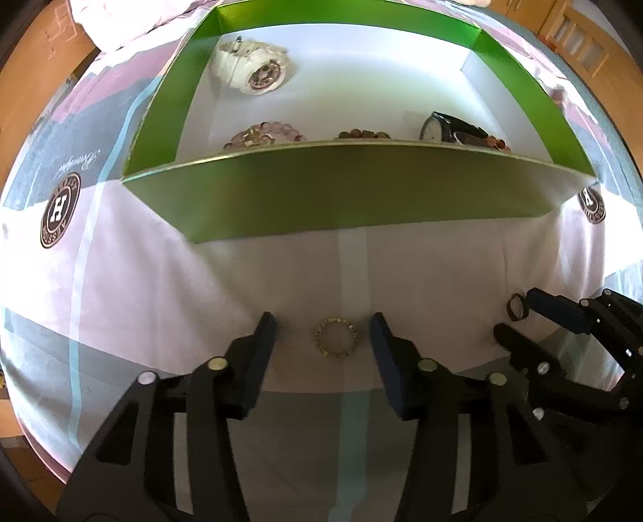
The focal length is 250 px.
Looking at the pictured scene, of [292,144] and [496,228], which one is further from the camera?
[496,228]

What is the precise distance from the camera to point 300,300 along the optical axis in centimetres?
12.8

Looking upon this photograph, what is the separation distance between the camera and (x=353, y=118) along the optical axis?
0.165 meters

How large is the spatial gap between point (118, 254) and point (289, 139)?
0.144m

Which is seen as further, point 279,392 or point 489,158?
point 279,392

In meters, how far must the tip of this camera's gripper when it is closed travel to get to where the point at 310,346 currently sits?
0.016

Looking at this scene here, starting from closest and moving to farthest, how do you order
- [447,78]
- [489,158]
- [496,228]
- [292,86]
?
[489,158], [496,228], [292,86], [447,78]

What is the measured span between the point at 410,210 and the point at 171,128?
0.134 meters

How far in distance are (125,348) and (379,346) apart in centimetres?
15.3

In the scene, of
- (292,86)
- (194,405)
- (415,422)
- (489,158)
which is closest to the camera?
(194,405)

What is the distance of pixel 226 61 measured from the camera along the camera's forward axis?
0.129 m

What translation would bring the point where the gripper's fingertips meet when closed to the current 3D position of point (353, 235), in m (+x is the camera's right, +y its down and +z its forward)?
(0.018, -0.046, 0.009)

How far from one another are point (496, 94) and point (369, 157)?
0.234 meters

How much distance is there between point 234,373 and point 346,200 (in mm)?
84

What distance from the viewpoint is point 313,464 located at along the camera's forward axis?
0.102 meters

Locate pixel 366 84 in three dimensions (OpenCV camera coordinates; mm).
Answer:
(40, -152, 179)

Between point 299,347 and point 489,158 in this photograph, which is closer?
point 489,158

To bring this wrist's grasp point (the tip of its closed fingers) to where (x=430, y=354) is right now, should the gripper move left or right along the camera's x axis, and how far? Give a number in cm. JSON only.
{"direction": "right", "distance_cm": 6.2}

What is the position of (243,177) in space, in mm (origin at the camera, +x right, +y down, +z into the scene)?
(-27, -27, 80)

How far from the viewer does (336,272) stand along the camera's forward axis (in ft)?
0.436

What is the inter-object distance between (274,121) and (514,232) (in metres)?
0.201

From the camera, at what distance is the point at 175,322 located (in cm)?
12.0

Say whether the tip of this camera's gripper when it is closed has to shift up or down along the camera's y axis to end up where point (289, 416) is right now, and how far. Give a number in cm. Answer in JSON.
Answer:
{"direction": "down", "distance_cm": 5.1}

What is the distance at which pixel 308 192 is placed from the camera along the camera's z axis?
0.318 feet

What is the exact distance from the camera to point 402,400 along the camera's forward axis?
0.064m

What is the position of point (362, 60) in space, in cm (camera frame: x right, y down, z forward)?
(4.1, -19.8, 19.1)

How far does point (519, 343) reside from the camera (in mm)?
104
